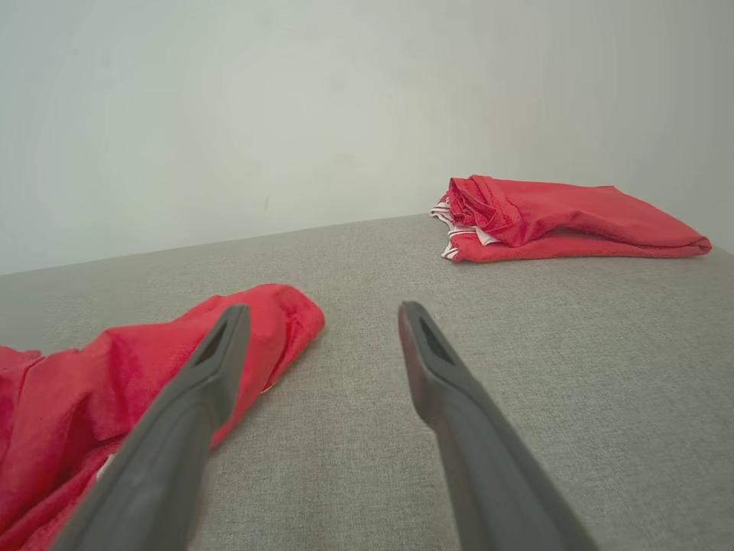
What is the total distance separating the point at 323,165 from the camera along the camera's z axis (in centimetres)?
61.5

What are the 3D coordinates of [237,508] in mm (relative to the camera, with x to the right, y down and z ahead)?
(-64, 115, 171)

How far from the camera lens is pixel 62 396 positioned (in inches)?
6.04

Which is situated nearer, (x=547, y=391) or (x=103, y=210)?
(x=547, y=391)

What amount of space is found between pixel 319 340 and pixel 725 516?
22.6 cm

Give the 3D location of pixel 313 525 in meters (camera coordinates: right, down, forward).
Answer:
(-0.024, 0.116, 0.163)

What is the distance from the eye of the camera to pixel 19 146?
56.7cm

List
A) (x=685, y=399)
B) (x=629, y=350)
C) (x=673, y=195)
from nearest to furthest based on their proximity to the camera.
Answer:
(x=685, y=399)
(x=629, y=350)
(x=673, y=195)

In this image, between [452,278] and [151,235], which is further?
[151,235]

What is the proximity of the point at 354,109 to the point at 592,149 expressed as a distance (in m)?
0.39

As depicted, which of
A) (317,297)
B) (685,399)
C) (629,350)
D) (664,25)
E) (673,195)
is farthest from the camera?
(673,195)

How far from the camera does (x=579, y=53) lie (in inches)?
22.53

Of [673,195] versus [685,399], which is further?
[673,195]

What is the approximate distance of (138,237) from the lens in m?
0.64

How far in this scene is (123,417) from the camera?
0.17 meters

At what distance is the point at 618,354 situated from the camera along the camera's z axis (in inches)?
9.37

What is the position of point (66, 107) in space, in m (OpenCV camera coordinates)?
(-0.468, -0.263, 0.551)

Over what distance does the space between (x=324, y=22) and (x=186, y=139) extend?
26.7cm

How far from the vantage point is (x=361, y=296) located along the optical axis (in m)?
0.31

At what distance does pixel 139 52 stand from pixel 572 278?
63.2 cm

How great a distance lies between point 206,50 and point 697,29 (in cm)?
70.6

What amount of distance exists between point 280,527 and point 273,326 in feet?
0.36

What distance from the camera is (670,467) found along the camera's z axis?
0.571 ft
